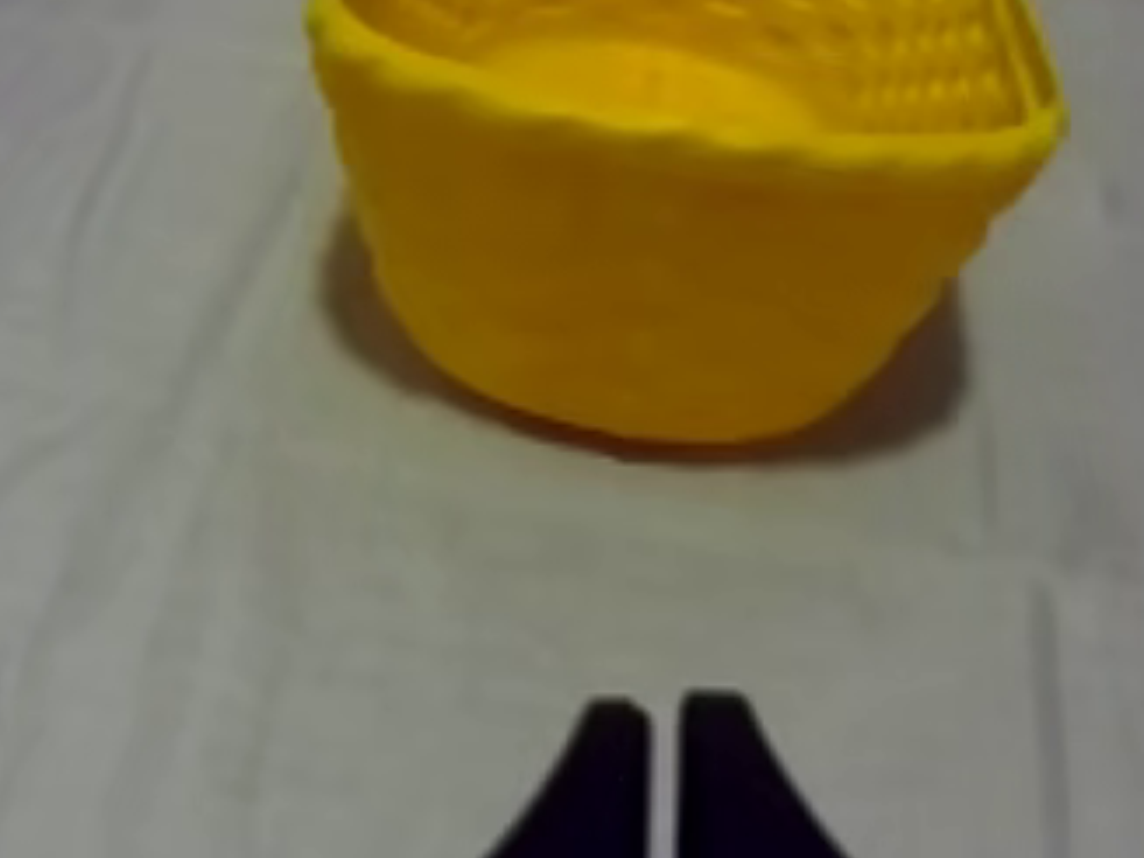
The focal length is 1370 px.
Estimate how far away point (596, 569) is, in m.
0.311
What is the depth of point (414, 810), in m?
0.263
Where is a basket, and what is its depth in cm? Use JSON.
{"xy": [683, 54], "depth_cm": 44.3}
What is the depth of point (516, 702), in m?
0.284
